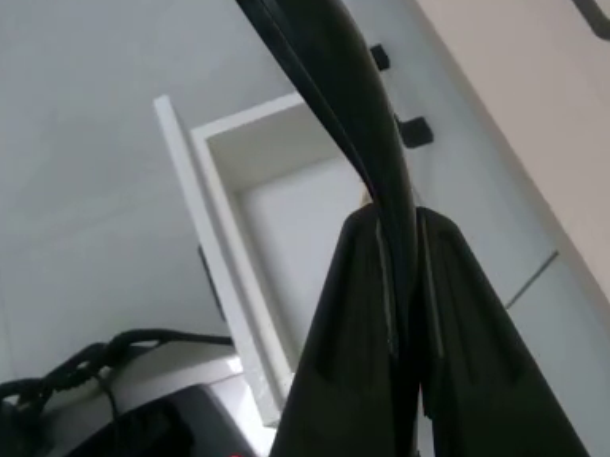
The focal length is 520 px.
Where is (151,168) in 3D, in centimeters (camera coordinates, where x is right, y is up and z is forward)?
(-34.9, 13.7, 124.1)

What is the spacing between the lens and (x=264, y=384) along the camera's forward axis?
46.5 centimetres

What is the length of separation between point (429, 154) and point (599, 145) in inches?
7.29

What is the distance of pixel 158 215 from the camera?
119.7cm

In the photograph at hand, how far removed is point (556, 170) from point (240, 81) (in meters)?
1.115

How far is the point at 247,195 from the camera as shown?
2.420ft

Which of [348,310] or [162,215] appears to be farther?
[162,215]

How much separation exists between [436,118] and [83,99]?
117.1cm

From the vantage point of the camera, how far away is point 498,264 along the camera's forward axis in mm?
377

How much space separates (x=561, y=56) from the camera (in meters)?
0.288

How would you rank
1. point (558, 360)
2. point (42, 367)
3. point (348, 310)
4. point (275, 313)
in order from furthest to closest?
point (42, 367)
point (275, 313)
point (558, 360)
point (348, 310)

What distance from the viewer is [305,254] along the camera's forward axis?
2.289 feet

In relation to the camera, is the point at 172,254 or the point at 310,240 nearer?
the point at 310,240

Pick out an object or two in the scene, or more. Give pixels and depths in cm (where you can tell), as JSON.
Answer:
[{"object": "open white drawer", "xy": [224, 192], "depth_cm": 59.6}, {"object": "black spoon", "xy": [328, 72]}]

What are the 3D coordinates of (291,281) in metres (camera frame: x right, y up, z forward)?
(-0.017, -0.069, 0.685)

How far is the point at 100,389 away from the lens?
2.688 feet

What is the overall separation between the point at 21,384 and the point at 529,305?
2.458 feet

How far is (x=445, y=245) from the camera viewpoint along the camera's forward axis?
102 mm
